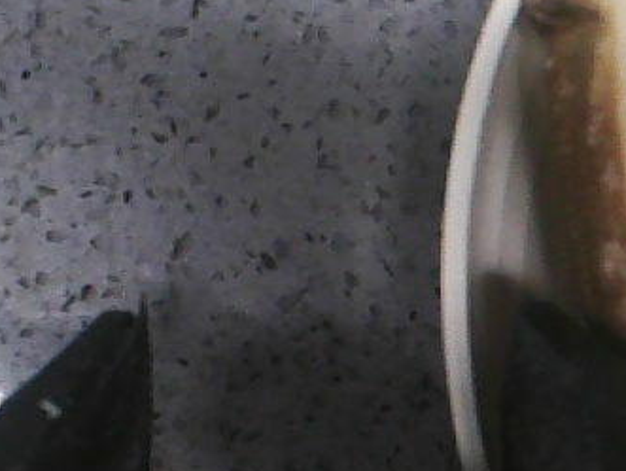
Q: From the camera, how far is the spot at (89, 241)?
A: Maybe 13.7 centimeters.
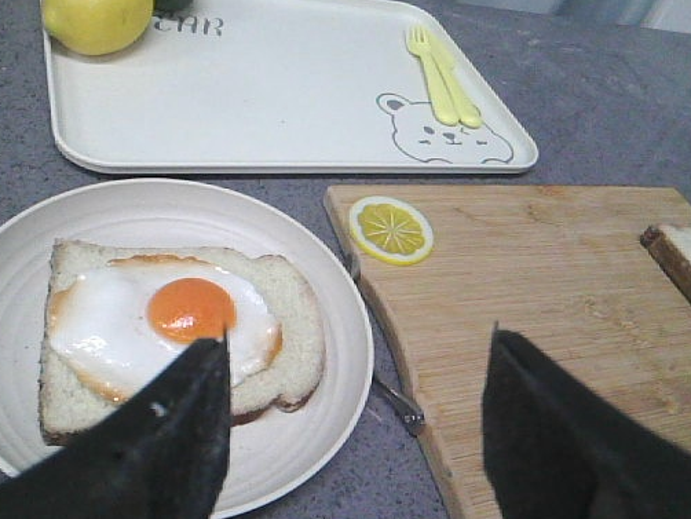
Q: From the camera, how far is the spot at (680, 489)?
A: Maybe 7.2 centimeters.
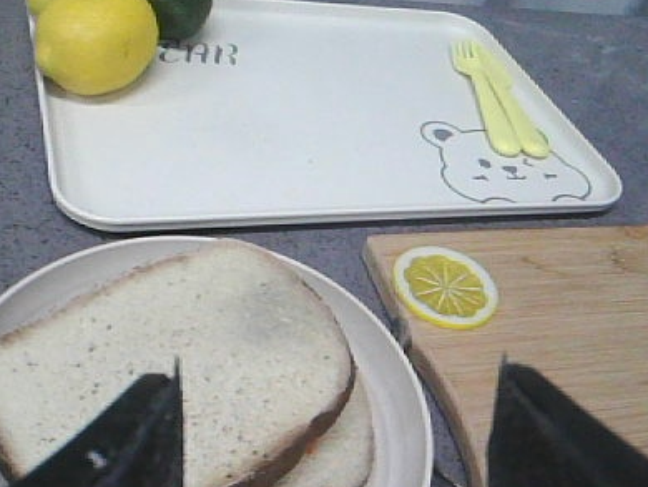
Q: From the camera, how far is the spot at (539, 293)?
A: Maybe 44.9 centimeters.
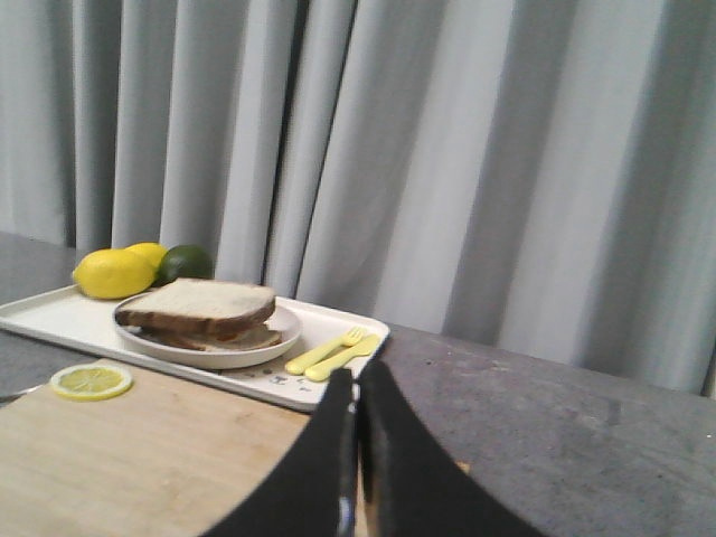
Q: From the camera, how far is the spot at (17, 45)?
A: Maybe 84.9 centimeters.
